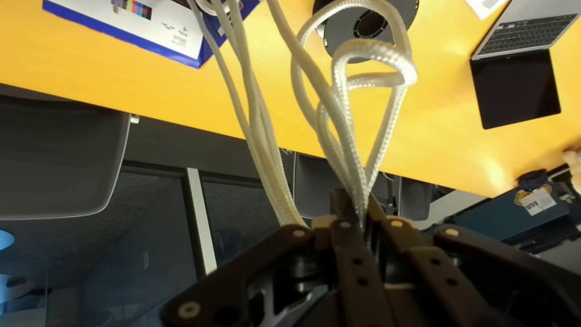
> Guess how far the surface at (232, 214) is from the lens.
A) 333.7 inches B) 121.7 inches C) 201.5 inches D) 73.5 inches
B
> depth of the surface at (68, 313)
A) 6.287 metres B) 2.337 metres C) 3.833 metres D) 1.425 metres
C
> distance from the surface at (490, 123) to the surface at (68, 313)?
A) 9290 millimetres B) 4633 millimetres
B
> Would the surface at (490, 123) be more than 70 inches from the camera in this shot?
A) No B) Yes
A
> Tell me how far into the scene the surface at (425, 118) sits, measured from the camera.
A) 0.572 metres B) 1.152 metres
B
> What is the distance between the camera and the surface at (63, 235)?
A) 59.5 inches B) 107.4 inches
B
